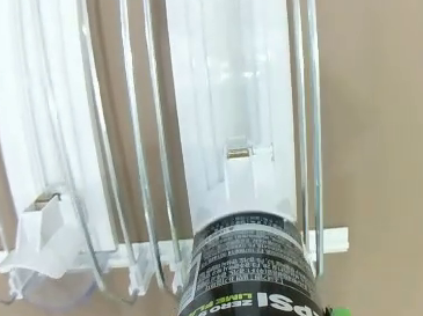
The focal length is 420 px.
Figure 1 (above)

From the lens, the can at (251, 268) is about 135 mm away.
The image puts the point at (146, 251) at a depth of 265 mm.
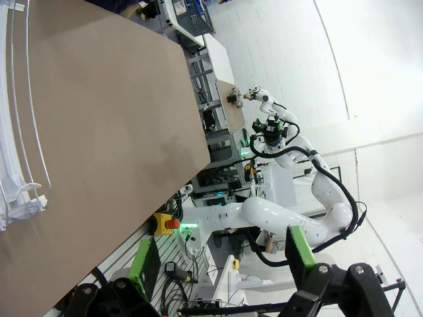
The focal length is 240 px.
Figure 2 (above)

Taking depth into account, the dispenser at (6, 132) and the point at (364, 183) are 4466 mm apart.
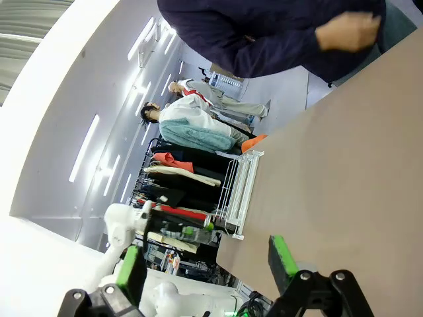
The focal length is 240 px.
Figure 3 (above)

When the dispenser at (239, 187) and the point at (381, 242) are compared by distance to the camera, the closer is the point at (381, 242).
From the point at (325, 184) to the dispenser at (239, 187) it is 609 mm.
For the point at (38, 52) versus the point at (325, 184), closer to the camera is the point at (325, 184).
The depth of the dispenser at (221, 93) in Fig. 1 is 232 mm.
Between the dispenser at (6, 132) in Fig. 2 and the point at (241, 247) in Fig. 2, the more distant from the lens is the point at (241, 247) in Fig. 2.
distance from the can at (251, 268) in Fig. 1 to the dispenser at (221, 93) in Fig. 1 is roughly 121 mm
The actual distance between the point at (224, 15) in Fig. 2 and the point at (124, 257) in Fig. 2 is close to 4286 mm.
